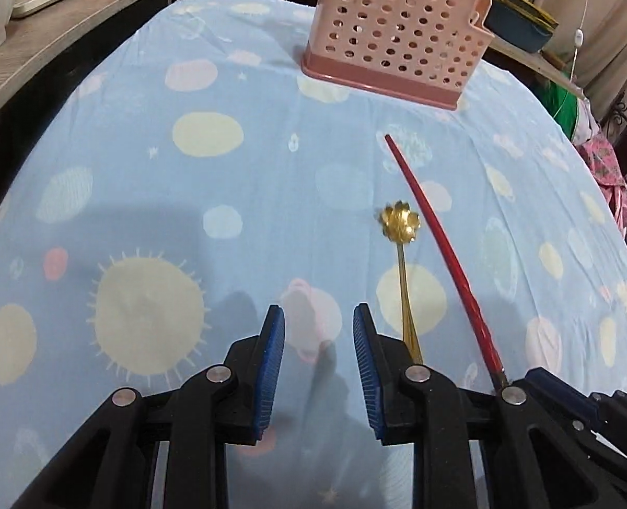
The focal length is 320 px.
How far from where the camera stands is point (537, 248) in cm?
22.8

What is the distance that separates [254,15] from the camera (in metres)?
0.348

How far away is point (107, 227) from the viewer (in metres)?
0.161

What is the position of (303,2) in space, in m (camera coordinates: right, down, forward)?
(-0.023, -0.532, 0.527)

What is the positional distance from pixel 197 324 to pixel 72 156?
16.2 cm

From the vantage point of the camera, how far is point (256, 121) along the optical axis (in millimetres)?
229

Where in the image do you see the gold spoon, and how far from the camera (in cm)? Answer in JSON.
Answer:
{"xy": [402, 267], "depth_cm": 19.2}

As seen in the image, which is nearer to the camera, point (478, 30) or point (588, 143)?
point (478, 30)

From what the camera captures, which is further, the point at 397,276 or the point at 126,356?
the point at 397,276

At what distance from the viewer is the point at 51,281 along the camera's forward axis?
136mm

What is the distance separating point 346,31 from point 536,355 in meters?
0.311

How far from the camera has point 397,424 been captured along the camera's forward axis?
0.068 m

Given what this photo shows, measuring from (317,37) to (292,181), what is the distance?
0.164m

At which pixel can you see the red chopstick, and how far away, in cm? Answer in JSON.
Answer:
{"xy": [443, 251], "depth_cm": 20.3}

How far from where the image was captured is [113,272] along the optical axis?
0.149 meters

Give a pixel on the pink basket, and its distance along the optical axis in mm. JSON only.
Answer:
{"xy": [396, 32], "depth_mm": 239}

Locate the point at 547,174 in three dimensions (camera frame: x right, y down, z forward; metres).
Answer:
(0.277, -0.089, 0.298)

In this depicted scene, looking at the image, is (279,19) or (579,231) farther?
(279,19)

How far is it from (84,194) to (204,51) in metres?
0.203

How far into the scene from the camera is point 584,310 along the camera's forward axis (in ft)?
0.676
